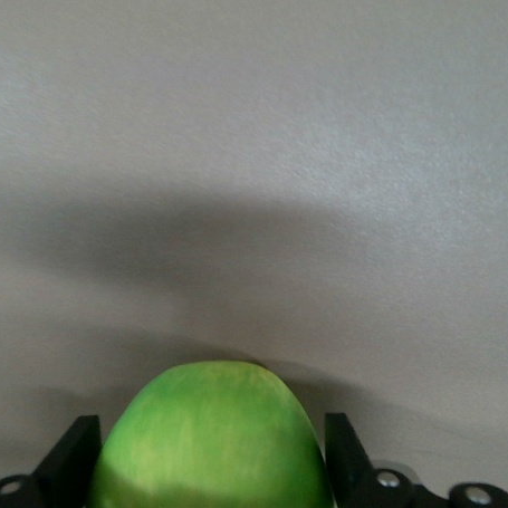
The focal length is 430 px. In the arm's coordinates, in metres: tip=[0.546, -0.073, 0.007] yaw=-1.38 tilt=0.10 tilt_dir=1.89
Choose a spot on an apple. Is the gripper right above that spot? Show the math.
Apple: at (212, 452)
Going straight down, the gripper lands at: (215, 420)
Offset right in the image ≈ 0.009 m
Offset up in the image ≈ 0.018 m, after correcting for the viewing angle (in raw pixels, the point is below the landing spot)
Image right, in the arm's axes = (cos(yaw), sin(yaw)) = (cos(-1.38), sin(-1.38)) = (0.190, -0.982)
Image up, in the arm's axes = (-sin(yaw), cos(yaw)) = (0.982, 0.190)
Move = offset right × image right + offset up × image up = 0.009 × (0.190, -0.982) + 0.018 × (0.982, 0.190) = (0.019, -0.005) m
New position = tip + move = (0.546, -0.073) + (0.019, -0.005) = (0.565, -0.078) m
Distance to move = √(0.019² + (-0.005)²) = 0.01965 m
Lined up (within 0.02 m)? 0.01965 < 0.02, so yes
